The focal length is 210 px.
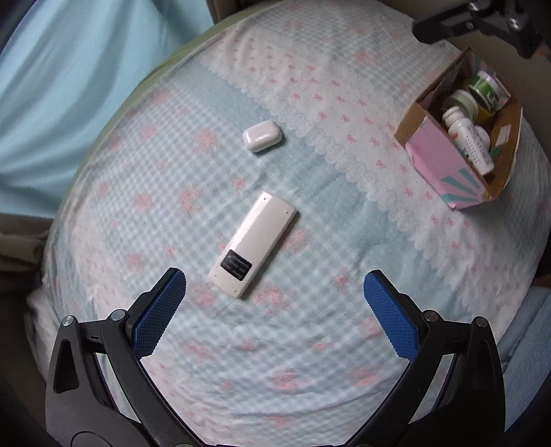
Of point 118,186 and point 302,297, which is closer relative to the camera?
point 302,297

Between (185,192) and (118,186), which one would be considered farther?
(118,186)

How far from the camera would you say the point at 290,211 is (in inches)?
11.29

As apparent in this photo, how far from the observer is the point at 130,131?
0.380 metres

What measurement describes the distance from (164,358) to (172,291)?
337mm

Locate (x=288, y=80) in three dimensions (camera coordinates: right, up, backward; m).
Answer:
(0.023, 0.242, -0.335)

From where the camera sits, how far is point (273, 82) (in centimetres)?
34.0

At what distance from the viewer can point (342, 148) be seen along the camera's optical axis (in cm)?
30.2

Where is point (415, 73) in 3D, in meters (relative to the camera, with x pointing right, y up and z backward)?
(0.288, 0.285, -0.295)

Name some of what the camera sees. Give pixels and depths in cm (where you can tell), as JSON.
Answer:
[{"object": "white pill bottle", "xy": [470, 144]}, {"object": "cardboard box", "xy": [444, 172], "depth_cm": 22.8}, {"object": "white remote", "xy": [253, 244], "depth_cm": 28.5}, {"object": "white earbud case", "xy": [262, 135], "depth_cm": 30.7}]

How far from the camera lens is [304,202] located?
0.978ft

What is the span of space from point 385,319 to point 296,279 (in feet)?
0.673

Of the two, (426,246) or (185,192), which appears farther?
(185,192)

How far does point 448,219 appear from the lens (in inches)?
10.00

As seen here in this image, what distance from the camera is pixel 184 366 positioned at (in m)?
0.278

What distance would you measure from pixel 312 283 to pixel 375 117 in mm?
279

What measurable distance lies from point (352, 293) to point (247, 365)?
196 millimetres

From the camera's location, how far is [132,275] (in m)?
0.323
